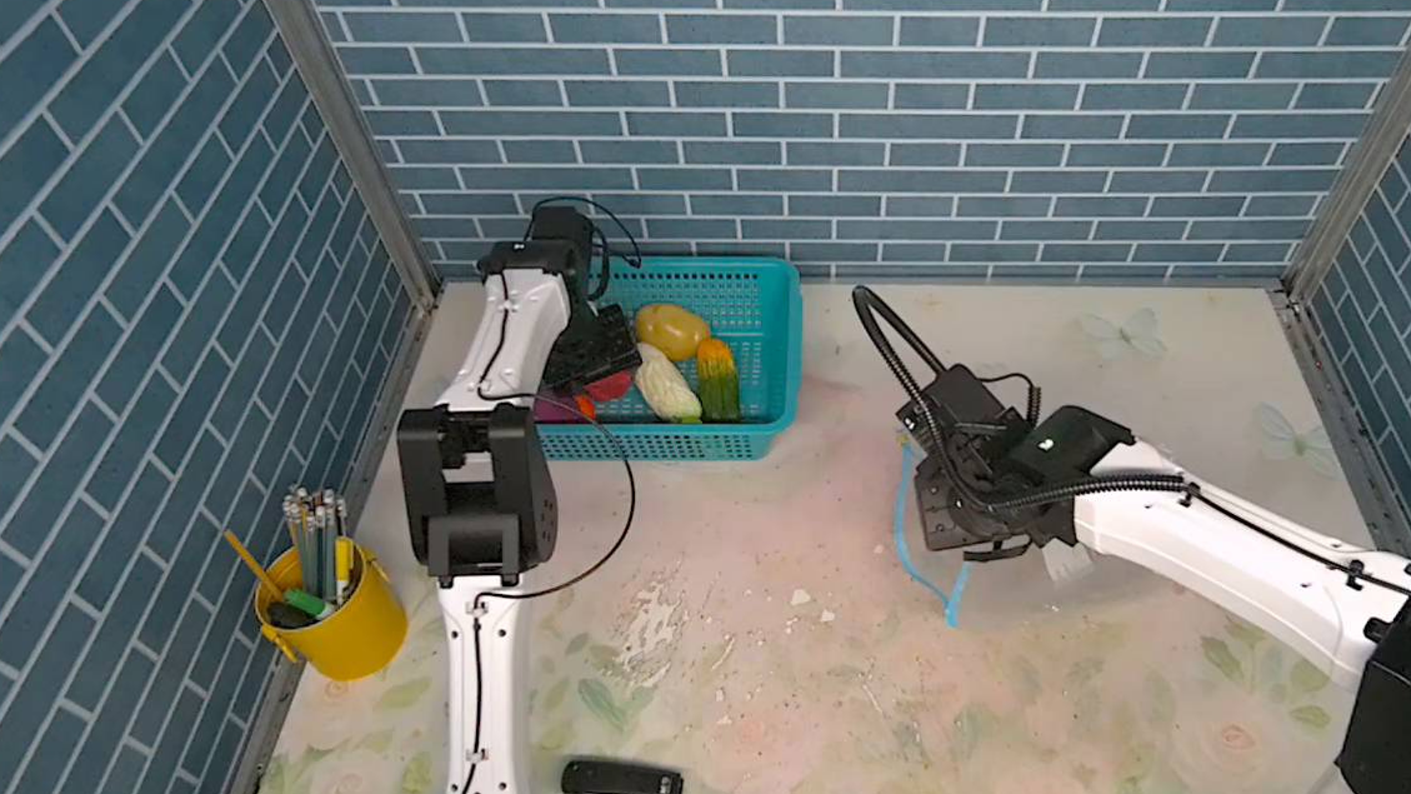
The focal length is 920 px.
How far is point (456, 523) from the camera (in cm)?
66.9
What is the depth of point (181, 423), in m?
0.800
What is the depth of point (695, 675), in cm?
89.6
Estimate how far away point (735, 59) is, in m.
1.016
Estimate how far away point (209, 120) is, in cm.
84.6
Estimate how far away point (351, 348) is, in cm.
110.4
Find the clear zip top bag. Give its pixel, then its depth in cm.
(969, 584), 81.4 cm
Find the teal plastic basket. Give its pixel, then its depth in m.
(755, 305), 1.144 m
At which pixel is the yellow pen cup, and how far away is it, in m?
(355, 642), 0.835 m
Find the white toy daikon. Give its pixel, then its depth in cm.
(668, 395), 106.4 cm
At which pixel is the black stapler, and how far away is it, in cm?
(590, 784), 79.9 cm
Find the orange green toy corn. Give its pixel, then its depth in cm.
(715, 371), 107.4 cm
